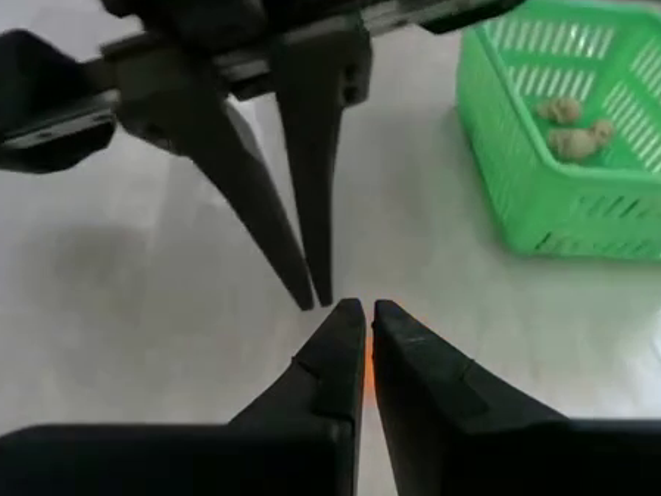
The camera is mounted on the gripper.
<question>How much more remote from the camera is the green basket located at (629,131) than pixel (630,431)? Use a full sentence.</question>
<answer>The depth gap between pixel (630,431) and the farther green basket located at (629,131) is 22.3 cm.</answer>
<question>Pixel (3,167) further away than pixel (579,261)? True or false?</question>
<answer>False</answer>
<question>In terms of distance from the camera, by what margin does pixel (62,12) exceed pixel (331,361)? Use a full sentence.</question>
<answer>The front-to-back separation from pixel (331,361) back to pixel (62,12) is 25.0 cm.</answer>
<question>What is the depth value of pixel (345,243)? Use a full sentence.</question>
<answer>The depth of pixel (345,243) is 20.4 cm.</answer>
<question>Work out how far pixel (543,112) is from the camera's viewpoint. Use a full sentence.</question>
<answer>From the lens, pixel (543,112) is about 27.5 cm away.</answer>
